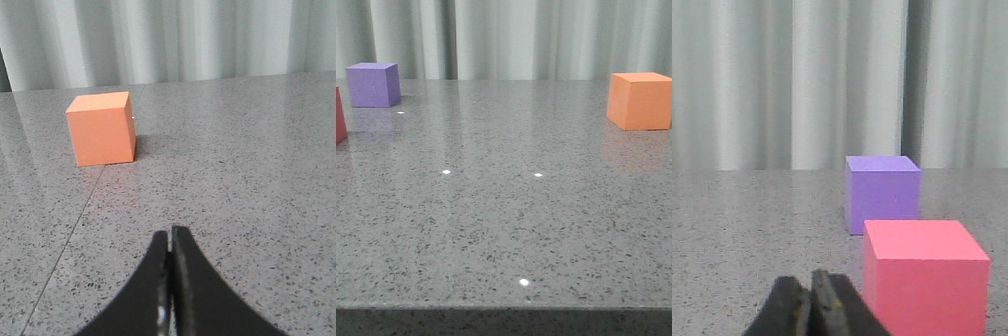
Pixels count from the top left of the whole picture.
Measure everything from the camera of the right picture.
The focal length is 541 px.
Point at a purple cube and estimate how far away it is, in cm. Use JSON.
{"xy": [883, 193], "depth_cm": 47.9}
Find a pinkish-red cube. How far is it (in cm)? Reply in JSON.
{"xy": [925, 286], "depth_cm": 29.0}
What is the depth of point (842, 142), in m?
0.74
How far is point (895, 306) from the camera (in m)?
0.29
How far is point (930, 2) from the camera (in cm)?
68.9
